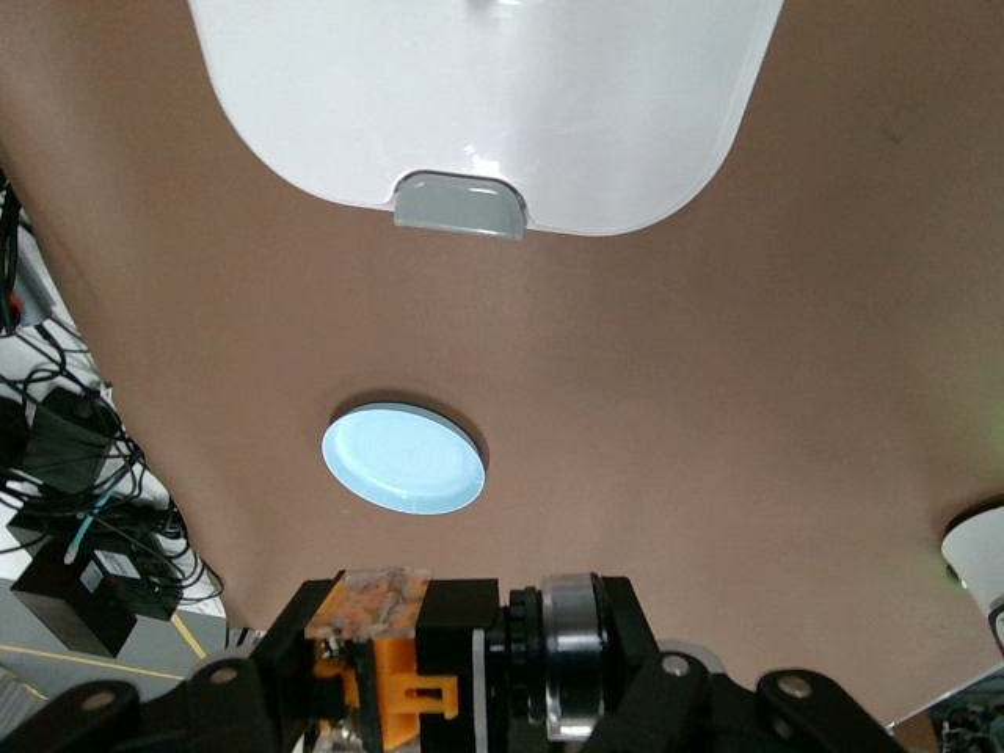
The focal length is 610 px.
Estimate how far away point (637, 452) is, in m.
0.651
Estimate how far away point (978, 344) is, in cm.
49.9
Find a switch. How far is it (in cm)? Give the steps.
Location: (460, 206)
Edge pixels: (397, 196), (523, 212)
Span in pixels = sqrt((523 - 397)^2 + (212 - 196)^2) = 127 px
True span ≈ 6.3 cm
Depth = focal length * true span / span in pixels = 610 * 6.3 / 127 = 30.3 cm
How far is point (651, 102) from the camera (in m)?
0.258
